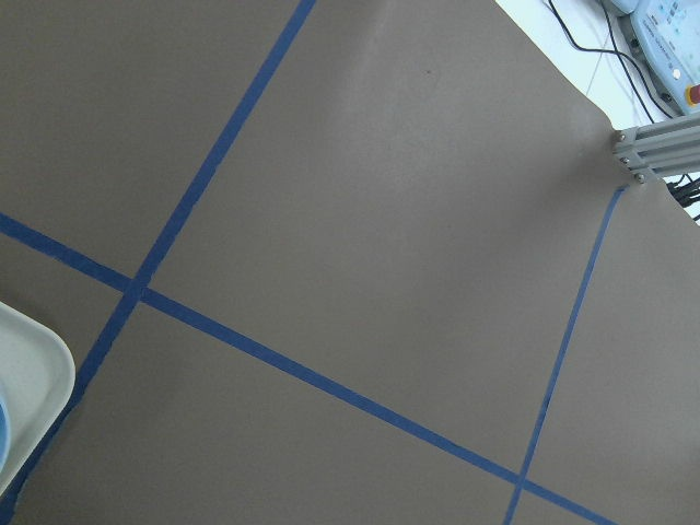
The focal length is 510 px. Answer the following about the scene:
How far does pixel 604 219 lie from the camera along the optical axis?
572 millimetres

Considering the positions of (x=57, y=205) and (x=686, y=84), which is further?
(x=686, y=84)

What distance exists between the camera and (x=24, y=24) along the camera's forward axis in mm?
301

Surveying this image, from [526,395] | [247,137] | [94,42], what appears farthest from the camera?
[526,395]

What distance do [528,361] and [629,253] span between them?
0.672 ft

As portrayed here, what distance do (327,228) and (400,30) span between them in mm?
188

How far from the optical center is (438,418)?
44.8cm

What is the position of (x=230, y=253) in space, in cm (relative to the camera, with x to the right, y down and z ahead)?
(-8.5, -0.9, 36.0)

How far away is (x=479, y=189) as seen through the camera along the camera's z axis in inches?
18.85

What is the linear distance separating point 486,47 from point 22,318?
44.4 centimetres

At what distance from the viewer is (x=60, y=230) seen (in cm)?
30.8

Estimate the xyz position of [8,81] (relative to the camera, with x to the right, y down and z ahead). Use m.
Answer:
(-0.201, -0.108, 0.297)

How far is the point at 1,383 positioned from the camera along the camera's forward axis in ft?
0.941

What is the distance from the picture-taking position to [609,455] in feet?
1.863

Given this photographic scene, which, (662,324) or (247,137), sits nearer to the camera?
(247,137)

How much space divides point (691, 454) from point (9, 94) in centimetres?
80.9

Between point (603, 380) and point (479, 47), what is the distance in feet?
1.242

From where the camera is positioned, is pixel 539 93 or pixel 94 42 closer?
pixel 94 42

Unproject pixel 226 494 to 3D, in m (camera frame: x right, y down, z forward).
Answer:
(-0.086, 0.160, 0.355)

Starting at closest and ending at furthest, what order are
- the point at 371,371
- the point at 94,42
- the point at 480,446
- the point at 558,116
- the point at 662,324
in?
the point at 94,42, the point at 371,371, the point at 480,446, the point at 558,116, the point at 662,324

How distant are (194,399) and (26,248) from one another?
140 mm

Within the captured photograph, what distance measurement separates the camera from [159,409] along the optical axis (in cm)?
33.4

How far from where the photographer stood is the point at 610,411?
570 millimetres
